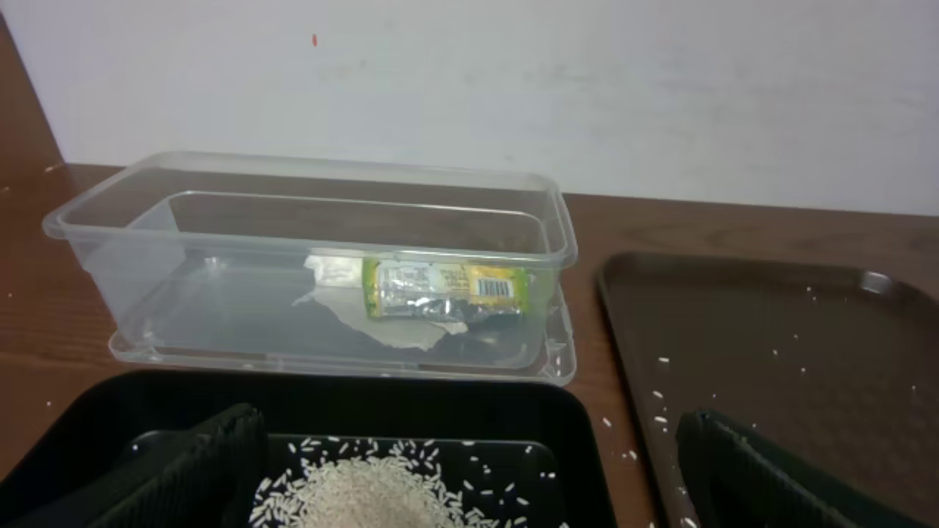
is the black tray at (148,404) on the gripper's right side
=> No
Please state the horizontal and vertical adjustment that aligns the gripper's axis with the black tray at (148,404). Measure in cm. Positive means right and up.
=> -18, -12
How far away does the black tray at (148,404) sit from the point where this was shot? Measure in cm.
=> 27
